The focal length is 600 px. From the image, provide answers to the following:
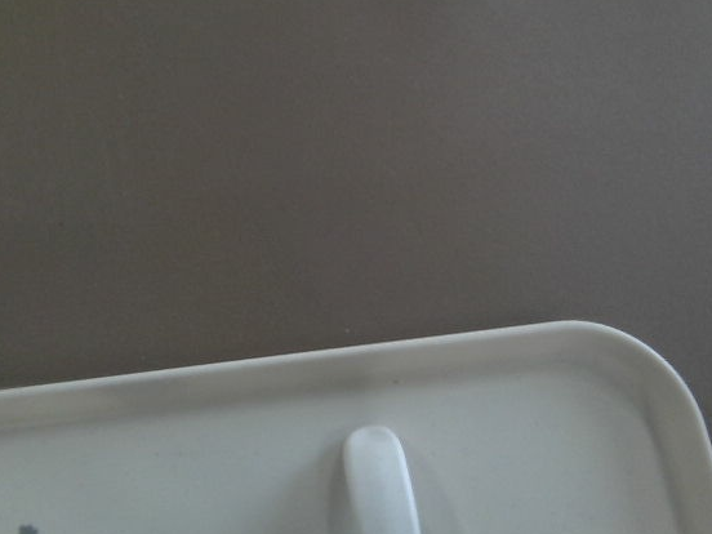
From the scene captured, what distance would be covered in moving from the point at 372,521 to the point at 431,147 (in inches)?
4.90

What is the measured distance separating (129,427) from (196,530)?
0.117 ft

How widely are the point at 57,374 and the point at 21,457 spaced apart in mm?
25

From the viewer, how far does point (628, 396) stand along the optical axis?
0.183 m

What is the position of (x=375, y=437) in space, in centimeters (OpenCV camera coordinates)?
(0.6, 5.0, 17.6)

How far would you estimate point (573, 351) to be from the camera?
0.185m

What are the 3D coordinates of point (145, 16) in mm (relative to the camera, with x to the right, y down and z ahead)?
(-81, -96, 229)

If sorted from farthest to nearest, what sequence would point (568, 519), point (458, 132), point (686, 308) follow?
point (458, 132)
point (686, 308)
point (568, 519)

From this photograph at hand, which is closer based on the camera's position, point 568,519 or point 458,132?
point 568,519

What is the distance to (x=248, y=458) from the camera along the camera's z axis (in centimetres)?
17.4

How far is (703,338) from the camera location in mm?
193

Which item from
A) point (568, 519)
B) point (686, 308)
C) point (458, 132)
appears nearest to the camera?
point (568, 519)

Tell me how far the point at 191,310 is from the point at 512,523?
115mm

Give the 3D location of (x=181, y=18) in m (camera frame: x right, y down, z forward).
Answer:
(-0.067, -0.095, 0.229)

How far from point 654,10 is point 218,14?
6.67 inches

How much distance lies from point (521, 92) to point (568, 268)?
0.228 feet

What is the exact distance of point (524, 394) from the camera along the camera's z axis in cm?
18.3

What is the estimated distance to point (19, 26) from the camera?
22.6 cm

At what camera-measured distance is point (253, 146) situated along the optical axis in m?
0.211

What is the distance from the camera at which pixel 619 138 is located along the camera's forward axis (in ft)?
0.712

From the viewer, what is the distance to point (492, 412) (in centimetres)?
18.1

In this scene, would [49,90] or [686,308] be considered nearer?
[686,308]

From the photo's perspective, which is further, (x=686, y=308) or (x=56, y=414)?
(x=686, y=308)
